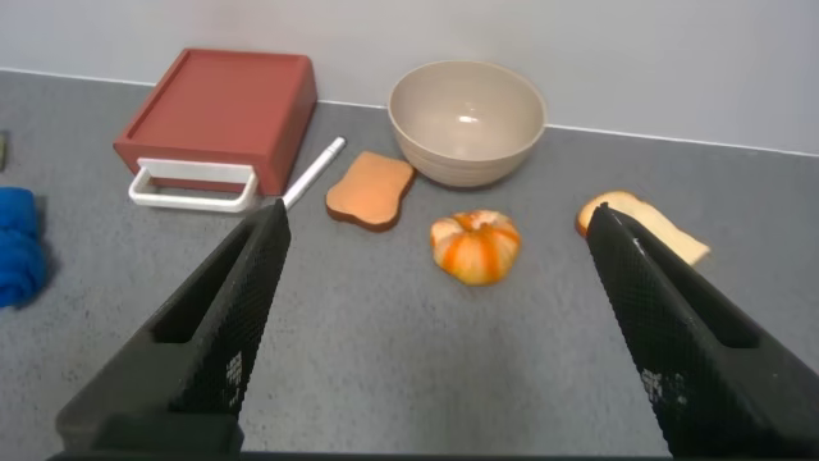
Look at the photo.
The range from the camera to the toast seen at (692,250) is 488 millimeters.
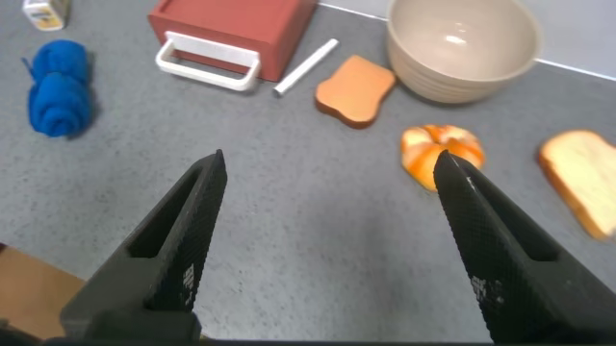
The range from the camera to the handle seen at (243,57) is 448 millimeters.
